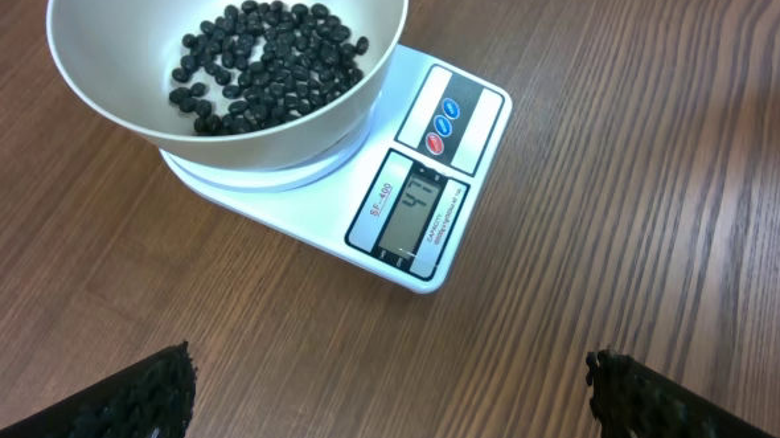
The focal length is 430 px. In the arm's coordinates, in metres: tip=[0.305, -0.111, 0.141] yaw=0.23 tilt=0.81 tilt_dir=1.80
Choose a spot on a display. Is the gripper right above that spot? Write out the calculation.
Display: at (411, 212)
Where the gripper would land: (400, 376)
Error right in the image ≈ 0.005 m
Error up in the image ≈ 0.093 m
Image right, in the arm's axes = (cos(yaw), sin(yaw)) = (cos(0.23), sin(0.23)) = (0.974, 0.228)
Image up, in the arm's axes = (-sin(yaw), cos(yaw)) = (-0.228, 0.974)
Move = error right × image right + error up × image up = 0.005 × (0.974, 0.228) + 0.093 × (-0.228, 0.974) = (-0.016, 0.092) m
Goal = tip + move = (0.305, -0.111) + (-0.016, 0.092) = (0.289, -0.019) m
Length of the move = √((-0.016)² + 0.092²) = 0.093 m
Lined up (within 0.02 m)? 0.093 ≥ 0.02, so no
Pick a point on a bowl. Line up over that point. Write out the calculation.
Bowl: at (118, 23)
Where the gripper would land: (400, 376)
Error right in the image ≈ -0.155 m
Error up in the image ≈ 0.179 m
Image right, in the arm's axes = (cos(yaw), sin(yaw)) = (cos(0.23), sin(0.23)) = (0.974, 0.228)
Image up, in the arm's axes = (-sin(yaw), cos(yaw)) = (-0.228, 0.974)
Move = error right × image right + error up × image up = -0.155 × (0.974, 0.228) + 0.179 × (-0.228, 0.974) = (-0.192, 0.139) m
Goal = tip + move = (0.305, -0.111) + (-0.192, 0.139) = (0.113, 0.028) m
Length of the move = √((-0.192)² + 0.139²) = 0.237 m
Lined up before the move (within 0.02 m)? 0.237 ≥ 0.02, so no
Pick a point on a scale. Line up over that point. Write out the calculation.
Scale: at (377, 200)
Where the gripper would land: (400, 376)
Error right in the image ≈ -0.015 m
Error up in the image ≈ 0.099 m
Image right, in the arm's axes = (cos(yaw), sin(yaw)) = (cos(0.23), sin(0.23)) = (0.974, 0.228)
Image up, in the arm's axes = (-sin(yaw), cos(yaw)) = (-0.228, 0.974)
Move = error right × image right + error up × image up = -0.015 × (0.974, 0.228) + 0.099 × (-0.228, 0.974) = (-0.037, 0.093) m
Goal = tip + move = (0.305, -0.111) + (-0.037, 0.093) = (0.268, -0.018) m
Length of the move = √((-0.037)² + 0.093²) = 0.100 m
Lined up before the move (within 0.02 m)? 0.100 ≥ 0.02, so no
